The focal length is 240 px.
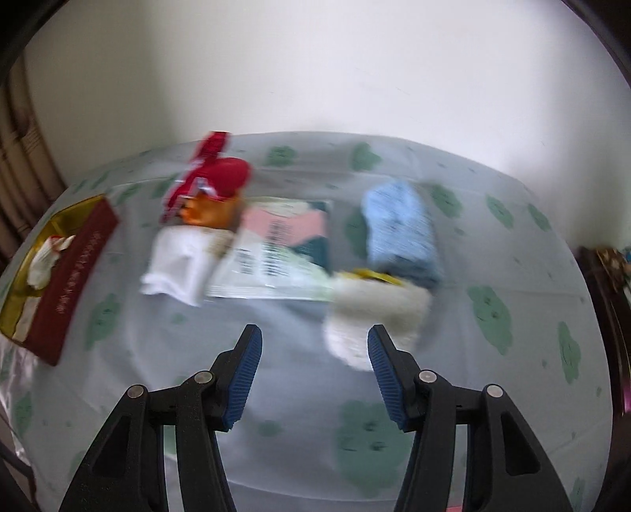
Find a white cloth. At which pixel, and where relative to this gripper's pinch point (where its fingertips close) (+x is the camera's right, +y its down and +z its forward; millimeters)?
[182,263], offset (-110, -39, 51)

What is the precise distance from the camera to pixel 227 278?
0.554ft

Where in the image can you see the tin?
(71, 272)

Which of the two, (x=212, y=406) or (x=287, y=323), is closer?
(x=212, y=406)

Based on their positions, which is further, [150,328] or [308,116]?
[308,116]

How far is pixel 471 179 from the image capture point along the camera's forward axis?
302mm

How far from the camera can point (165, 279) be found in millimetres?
171

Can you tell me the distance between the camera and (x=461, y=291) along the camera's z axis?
0.605 feet

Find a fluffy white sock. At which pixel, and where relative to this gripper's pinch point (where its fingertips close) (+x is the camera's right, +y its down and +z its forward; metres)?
[370, 315], offset (0.033, -0.007, 0.012)

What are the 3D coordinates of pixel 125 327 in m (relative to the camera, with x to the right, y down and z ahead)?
(-0.170, 0.054, 0.166)

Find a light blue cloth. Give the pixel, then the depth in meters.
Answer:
(398, 232), 0.184 meters

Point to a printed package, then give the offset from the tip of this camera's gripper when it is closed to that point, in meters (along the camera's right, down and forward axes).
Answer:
(284, 248), offset (-0.022, -0.049, 0.041)

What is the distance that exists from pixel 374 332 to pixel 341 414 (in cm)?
6.8

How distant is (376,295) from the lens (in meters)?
0.144

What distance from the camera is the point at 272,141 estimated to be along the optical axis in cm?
36.9

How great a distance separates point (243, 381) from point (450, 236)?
23.8 centimetres

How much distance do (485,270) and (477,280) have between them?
0.81 inches

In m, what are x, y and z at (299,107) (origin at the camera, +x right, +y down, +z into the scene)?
(-0.025, -0.265, 0.341)

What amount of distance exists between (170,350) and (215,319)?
46mm

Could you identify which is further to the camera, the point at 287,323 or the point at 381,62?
the point at 381,62

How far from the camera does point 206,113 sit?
1.177 ft

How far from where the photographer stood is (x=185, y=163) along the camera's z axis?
354 mm
